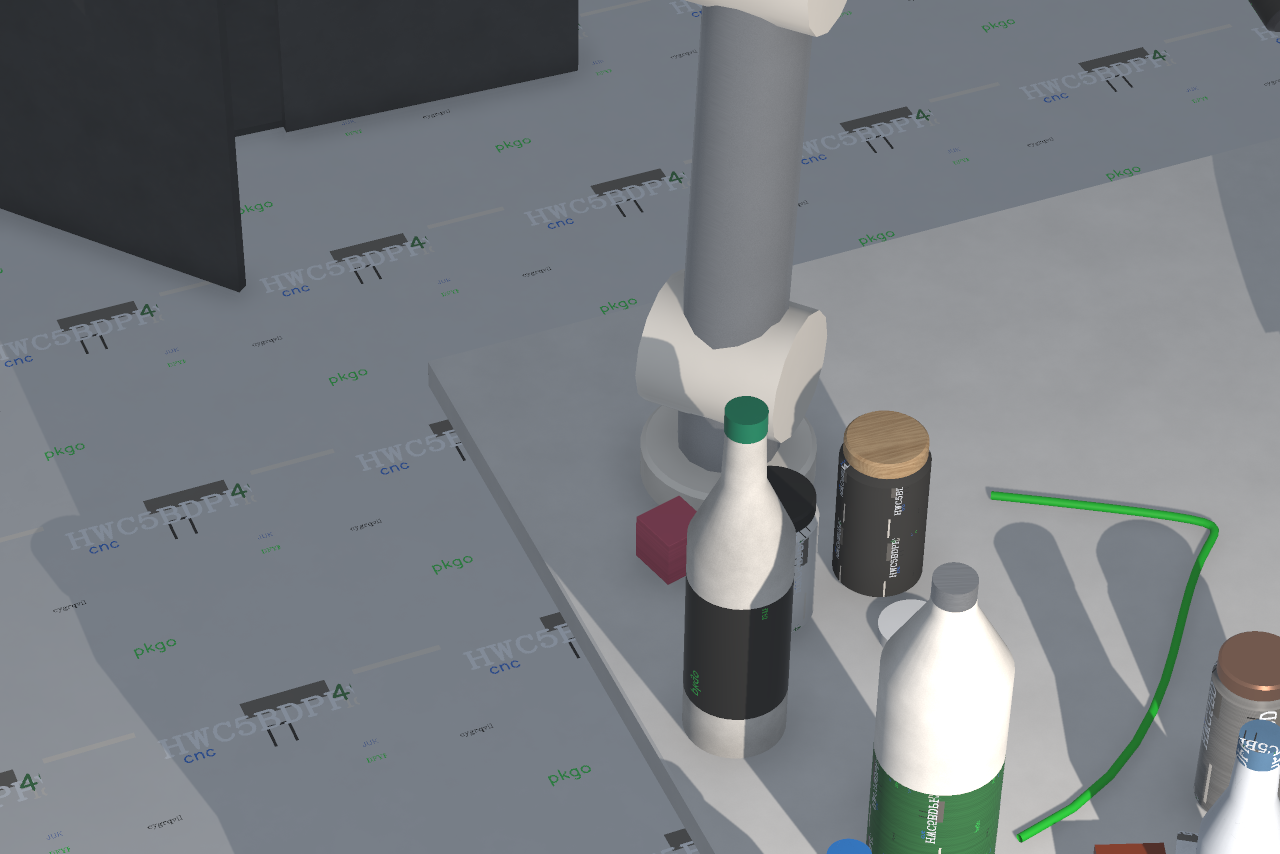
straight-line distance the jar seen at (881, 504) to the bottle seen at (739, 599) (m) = 0.2
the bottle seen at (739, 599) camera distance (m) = 2.6
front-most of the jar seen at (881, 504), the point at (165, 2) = jar seen at (881, 504)
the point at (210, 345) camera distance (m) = 4.0
